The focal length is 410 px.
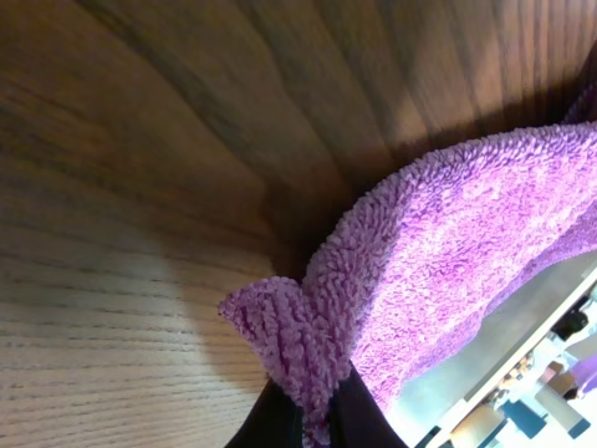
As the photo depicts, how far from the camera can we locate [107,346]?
8.7 cm

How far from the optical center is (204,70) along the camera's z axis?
0.202 ft

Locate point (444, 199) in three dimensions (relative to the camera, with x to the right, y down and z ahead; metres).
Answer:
(0.043, -0.007, 0.118)

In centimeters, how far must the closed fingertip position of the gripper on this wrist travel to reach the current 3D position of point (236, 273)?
2.8

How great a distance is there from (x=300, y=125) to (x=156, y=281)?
0.043 m

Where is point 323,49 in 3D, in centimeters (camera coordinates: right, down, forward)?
(0.5, -3.1, 7.2)

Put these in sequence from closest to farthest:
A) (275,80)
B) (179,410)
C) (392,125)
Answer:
(275,80)
(392,125)
(179,410)

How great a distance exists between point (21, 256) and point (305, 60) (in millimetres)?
56

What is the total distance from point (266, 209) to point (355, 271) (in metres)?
0.026

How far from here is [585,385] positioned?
1376 millimetres

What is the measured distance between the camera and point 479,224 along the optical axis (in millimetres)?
144

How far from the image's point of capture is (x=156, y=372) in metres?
0.105

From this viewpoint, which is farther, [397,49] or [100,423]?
[100,423]

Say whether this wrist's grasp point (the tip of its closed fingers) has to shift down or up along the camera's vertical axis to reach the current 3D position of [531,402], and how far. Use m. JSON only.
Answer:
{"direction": "down", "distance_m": 0.599}

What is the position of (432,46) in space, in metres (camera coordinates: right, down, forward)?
(0.030, -0.040, 0.089)

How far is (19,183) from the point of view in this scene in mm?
56

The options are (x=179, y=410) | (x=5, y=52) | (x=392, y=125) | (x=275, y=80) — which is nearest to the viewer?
(x=5, y=52)

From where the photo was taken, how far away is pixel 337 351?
7.9cm

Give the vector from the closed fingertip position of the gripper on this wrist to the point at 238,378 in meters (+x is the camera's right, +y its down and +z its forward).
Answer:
(-0.022, 0.019, 0.042)

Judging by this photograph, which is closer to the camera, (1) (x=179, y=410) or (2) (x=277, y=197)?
(2) (x=277, y=197)

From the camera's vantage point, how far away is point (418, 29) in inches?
3.28

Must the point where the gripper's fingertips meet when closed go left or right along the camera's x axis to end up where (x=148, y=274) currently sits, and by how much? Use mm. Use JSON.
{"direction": "left", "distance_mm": 31}

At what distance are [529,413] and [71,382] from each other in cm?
163.6

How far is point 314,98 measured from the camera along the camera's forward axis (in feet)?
0.257

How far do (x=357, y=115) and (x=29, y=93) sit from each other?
6.1 cm

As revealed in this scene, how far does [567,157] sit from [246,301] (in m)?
0.128

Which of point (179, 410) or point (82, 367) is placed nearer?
point (82, 367)
